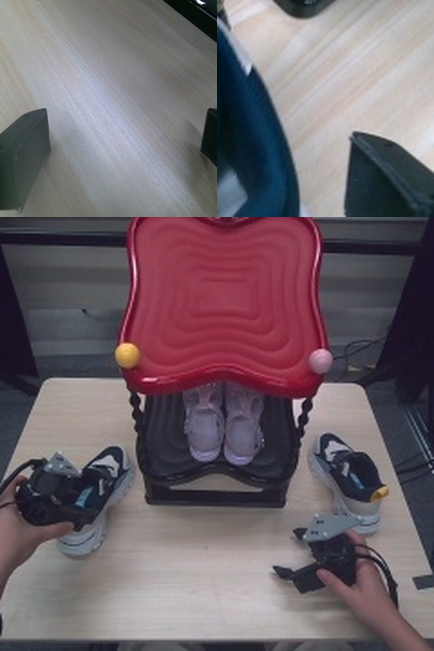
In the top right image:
<question>Tell me: pixel (413, 78) or pixel (427, 212), which is nearer the camera?</question>
<answer>pixel (427, 212)</answer>
<question>Out of pixel (370, 210) and pixel (393, 101), which is closer in?</question>
<answer>pixel (370, 210)</answer>
<question>how far away is pixel (375, 36) from the camera in this shot
(in meters) Roughly is fine. Number only.</question>
<answer>0.23</answer>
<question>dist pixel (370, 210) to pixel (413, 216)? (in meters) Roughly is fine. Number only.</question>
<answer>0.02</answer>
<question>How far is pixel (413, 216) from me, looking through this camera? (in meters) Roughly is fine. Number only.</question>
<answer>0.08</answer>
<question>Measure pixel (393, 101) to pixel (291, 70), straight line. (in meters) Roughly is fine. Number only.</question>
<answer>0.05</answer>
